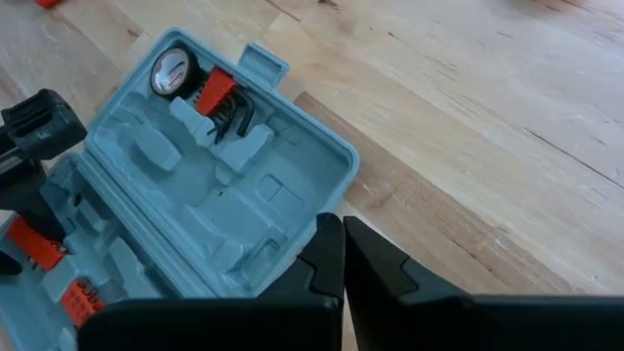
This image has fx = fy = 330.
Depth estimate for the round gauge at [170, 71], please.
around 27.2 centimeters
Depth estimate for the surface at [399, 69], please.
around 23.5 centimeters
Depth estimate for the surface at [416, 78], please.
around 23.0 centimeters
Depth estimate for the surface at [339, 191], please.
around 21.4 centimeters
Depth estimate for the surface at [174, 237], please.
around 22.3 centimeters
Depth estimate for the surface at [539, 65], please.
around 21.0 centimeters
